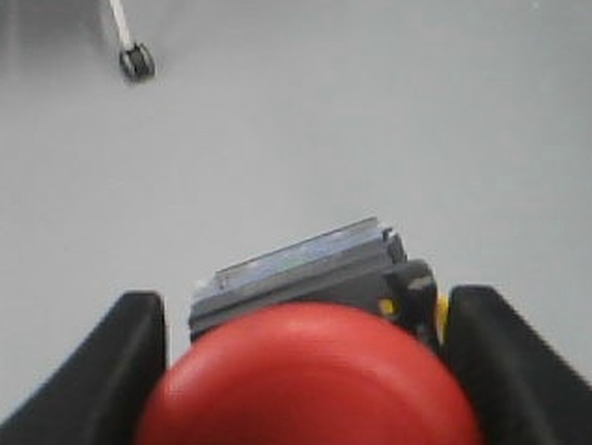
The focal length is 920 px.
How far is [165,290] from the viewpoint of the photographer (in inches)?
49.63

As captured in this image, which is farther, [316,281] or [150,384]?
[316,281]

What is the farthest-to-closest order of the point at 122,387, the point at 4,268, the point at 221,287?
1. the point at 4,268
2. the point at 221,287
3. the point at 122,387

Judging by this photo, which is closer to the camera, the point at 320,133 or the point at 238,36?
the point at 320,133

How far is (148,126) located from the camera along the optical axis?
1425 millimetres

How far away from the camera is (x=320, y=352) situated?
0.343ft

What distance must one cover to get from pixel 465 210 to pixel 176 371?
1.223 meters

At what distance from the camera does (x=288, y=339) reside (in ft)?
0.348

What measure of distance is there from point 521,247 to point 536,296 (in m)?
0.074

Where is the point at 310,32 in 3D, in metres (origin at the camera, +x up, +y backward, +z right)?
(0.315, -1.514, 0.025)

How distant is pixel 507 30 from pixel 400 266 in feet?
4.344

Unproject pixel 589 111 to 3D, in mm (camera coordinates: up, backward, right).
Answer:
(167, -1379, 442)

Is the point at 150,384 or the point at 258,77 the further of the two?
the point at 258,77

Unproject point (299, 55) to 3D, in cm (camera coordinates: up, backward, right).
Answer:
(27.2, -148.5, 0.6)

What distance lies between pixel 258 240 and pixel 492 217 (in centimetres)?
32.6

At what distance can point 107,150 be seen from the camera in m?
1.403

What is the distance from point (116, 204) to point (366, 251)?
3.732 feet

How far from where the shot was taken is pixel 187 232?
1.309 meters

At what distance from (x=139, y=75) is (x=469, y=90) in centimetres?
52.7

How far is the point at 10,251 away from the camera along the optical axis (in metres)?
1.315

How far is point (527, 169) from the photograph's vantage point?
52.28 inches

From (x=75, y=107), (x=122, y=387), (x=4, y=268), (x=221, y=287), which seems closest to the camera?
(x=122, y=387)

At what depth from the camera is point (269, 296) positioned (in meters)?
0.256
